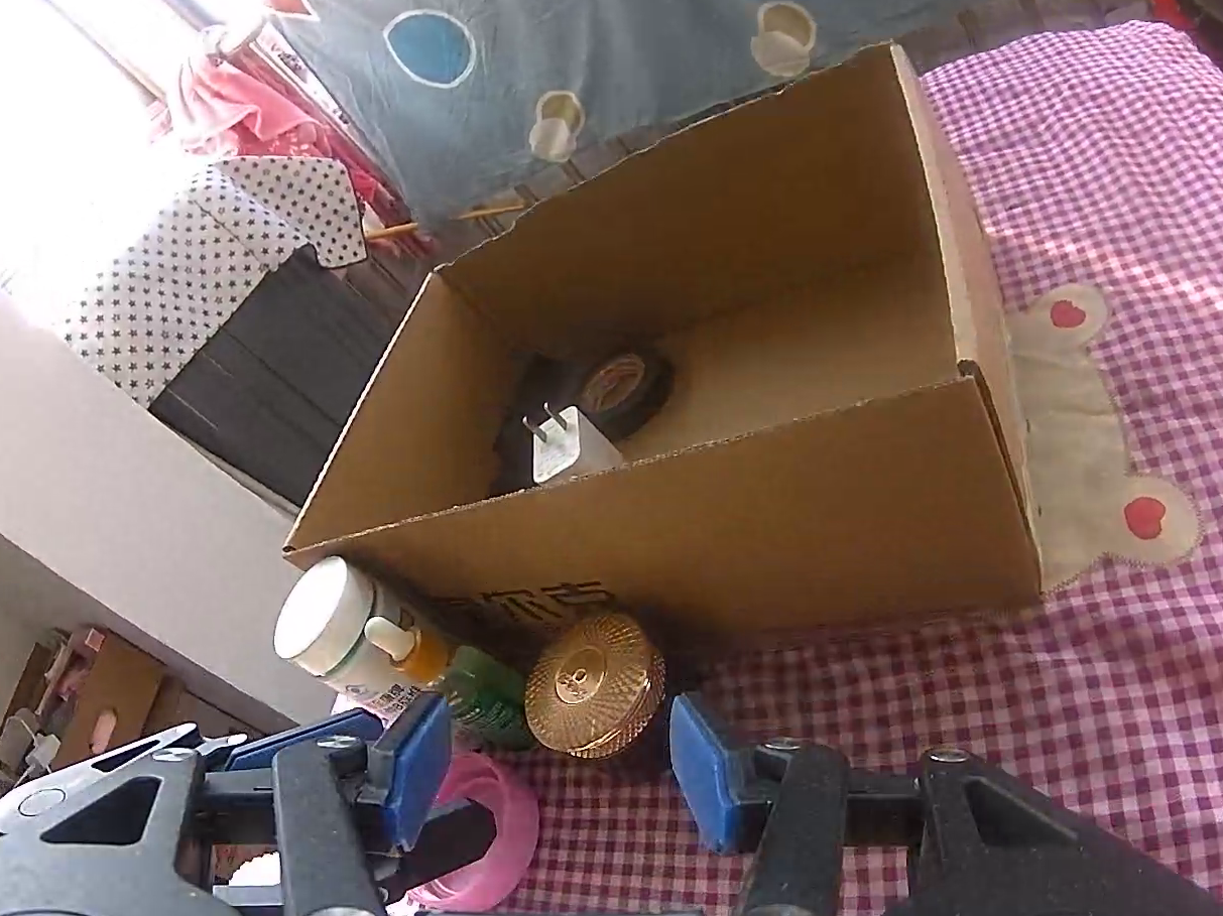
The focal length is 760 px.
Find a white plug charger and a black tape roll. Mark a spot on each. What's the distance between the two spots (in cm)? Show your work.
White plug charger: at (568, 451), depth ≈ 33.3 cm
Black tape roll: at (627, 380), depth ≈ 40.2 cm
Difference in the image plane ≈ 5.7 cm
Depth difference = 40.2 − 33.3 = 6.9 cm
Straight-line distance = √(difference in the image plane² + depth difference²) = √(5.7² + 6.9²) = 8.9 cm
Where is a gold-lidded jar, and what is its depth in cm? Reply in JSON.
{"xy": [592, 683], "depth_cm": 25.7}
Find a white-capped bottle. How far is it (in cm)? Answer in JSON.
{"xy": [335, 623], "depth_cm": 27.8}
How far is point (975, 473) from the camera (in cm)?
16.6
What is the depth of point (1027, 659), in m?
0.196
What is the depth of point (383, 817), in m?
0.087
